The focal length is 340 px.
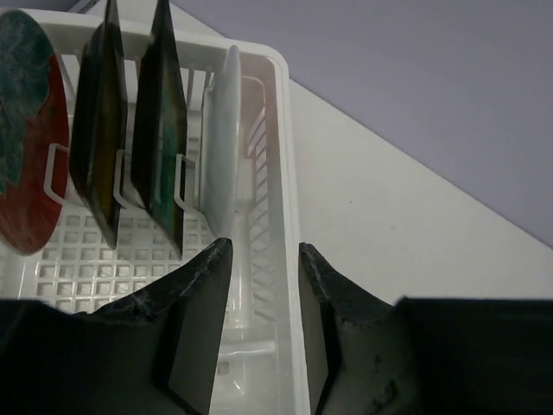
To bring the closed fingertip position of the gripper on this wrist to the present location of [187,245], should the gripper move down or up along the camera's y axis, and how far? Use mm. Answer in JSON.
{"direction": "down", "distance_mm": 28}

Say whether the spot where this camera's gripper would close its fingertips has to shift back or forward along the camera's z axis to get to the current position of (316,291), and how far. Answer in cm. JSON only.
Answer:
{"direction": "back", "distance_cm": 6.1}

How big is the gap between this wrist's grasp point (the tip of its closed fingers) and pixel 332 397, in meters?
0.08

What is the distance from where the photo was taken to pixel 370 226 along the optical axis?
0.53 m

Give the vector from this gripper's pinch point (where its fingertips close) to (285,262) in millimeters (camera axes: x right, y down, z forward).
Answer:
(15, 33, 175)

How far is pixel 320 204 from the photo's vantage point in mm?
518

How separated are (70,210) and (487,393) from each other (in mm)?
455

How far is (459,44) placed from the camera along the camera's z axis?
41.3 centimetres

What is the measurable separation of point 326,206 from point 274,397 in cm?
28.4

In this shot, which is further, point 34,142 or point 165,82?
point 34,142

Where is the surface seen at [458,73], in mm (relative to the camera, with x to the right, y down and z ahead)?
(240, -181, 444)

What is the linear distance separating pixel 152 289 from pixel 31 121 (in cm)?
33.8

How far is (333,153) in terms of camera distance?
0.55 metres

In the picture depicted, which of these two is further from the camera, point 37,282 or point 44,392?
point 37,282

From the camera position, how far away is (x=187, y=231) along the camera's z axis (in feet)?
1.44

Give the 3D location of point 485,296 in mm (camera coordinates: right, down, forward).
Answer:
(348, 144, 561)

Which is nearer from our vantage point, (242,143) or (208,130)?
(208,130)

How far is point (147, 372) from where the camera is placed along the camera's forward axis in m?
0.06

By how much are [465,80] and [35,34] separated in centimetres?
49.5

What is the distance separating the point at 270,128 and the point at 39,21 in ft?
0.80

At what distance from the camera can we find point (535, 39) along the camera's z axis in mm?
374

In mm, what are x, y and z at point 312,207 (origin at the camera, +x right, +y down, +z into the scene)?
(54, -5, 512)

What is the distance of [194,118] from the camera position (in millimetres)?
482

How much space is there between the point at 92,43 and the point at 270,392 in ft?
1.14

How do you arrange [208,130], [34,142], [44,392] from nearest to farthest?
[44,392]
[208,130]
[34,142]

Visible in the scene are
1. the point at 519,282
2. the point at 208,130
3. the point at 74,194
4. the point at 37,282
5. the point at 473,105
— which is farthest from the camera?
the point at 519,282

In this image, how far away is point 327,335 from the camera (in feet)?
0.20
